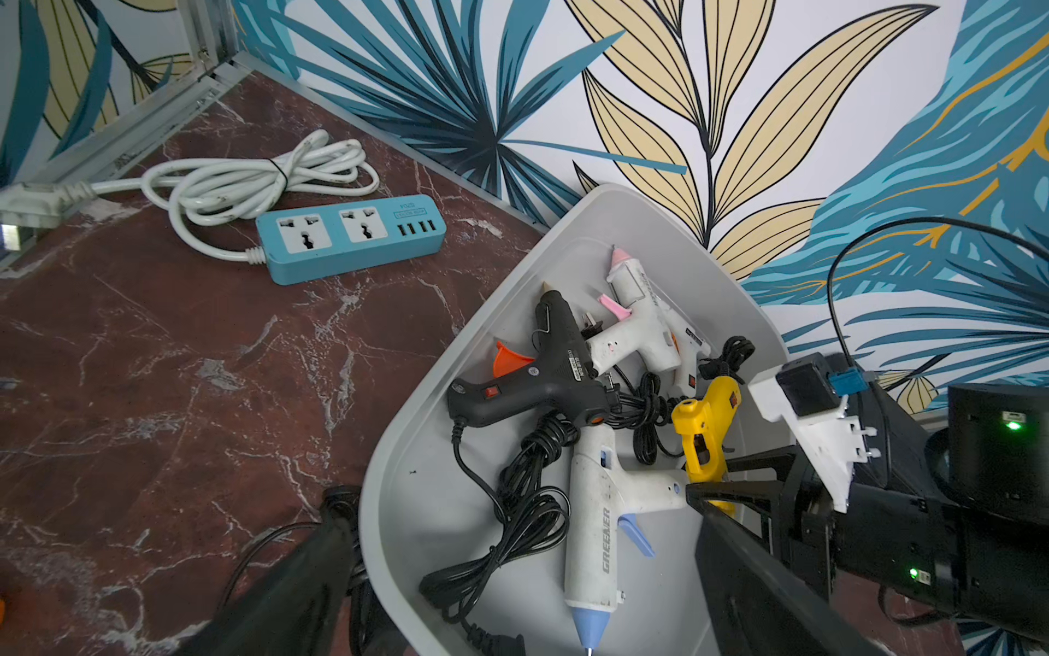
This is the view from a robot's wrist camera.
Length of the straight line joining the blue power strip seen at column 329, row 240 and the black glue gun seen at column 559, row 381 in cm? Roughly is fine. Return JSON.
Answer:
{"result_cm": 23}
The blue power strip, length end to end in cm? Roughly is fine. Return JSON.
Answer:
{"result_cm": 16}
